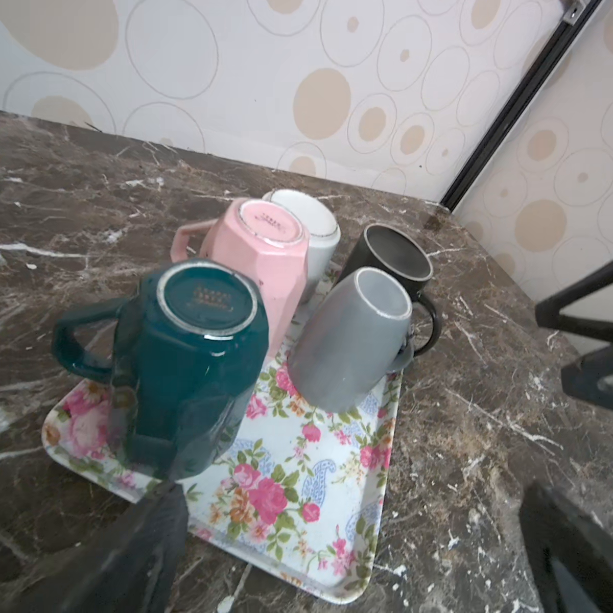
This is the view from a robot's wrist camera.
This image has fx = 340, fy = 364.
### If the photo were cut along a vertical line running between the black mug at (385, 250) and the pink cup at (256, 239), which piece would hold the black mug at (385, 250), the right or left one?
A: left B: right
B

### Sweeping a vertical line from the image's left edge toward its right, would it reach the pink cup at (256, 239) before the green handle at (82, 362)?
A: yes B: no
B

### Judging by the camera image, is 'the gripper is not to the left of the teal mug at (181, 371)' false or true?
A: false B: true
B

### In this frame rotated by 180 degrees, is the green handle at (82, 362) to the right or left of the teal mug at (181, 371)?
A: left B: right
B

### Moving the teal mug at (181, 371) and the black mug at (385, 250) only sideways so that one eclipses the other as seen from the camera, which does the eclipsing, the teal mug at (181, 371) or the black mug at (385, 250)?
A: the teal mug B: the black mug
A

